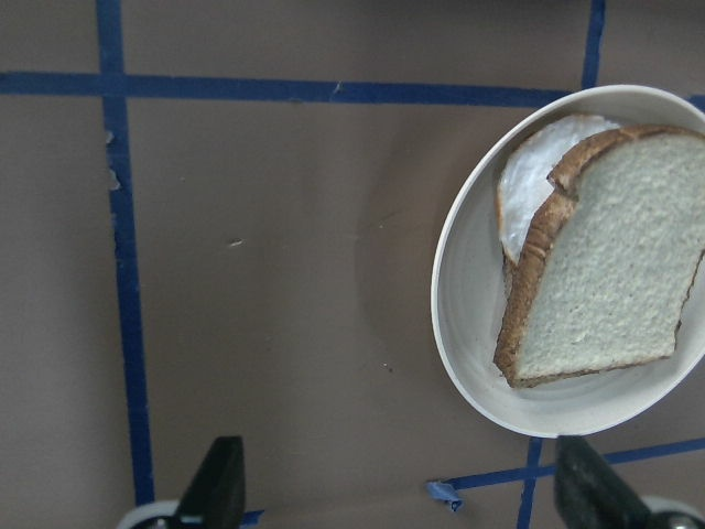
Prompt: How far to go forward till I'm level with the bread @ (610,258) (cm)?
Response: 10.5 centimetres from the fingertips.

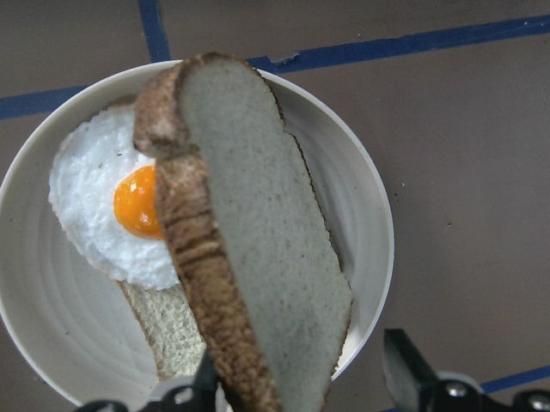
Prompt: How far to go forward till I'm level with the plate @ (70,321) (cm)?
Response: 4.9 centimetres from the fingertips.

